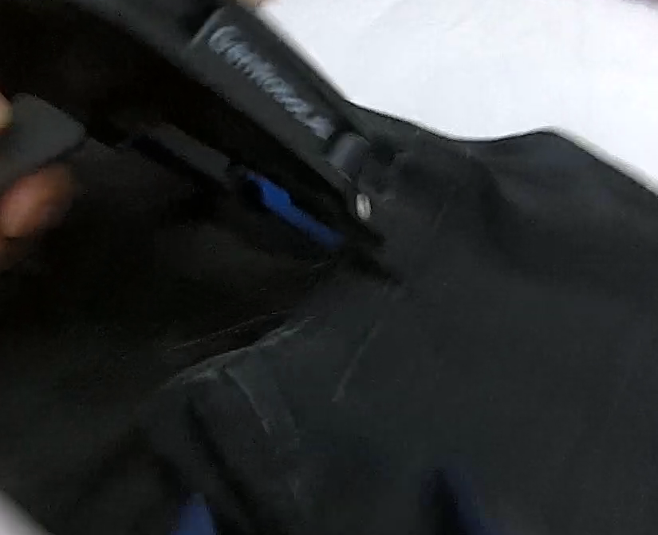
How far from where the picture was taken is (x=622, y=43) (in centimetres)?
47.2

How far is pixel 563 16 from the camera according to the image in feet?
1.683

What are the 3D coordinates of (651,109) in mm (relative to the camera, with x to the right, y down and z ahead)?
(289, -153, 359)

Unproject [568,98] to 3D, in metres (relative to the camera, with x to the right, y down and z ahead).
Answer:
(0.196, -0.145, 0.356)

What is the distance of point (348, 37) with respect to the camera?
0.430 m

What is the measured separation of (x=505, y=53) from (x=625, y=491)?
40.2cm

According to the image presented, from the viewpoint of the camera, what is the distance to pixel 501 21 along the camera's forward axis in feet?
1.567

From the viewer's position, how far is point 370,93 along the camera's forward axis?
1.150 feet

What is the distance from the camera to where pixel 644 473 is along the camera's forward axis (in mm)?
127

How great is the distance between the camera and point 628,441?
13.1 centimetres

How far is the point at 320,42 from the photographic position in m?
0.423

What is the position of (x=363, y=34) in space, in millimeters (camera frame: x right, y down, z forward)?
(32, -227, 437)

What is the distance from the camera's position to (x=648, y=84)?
39.7cm
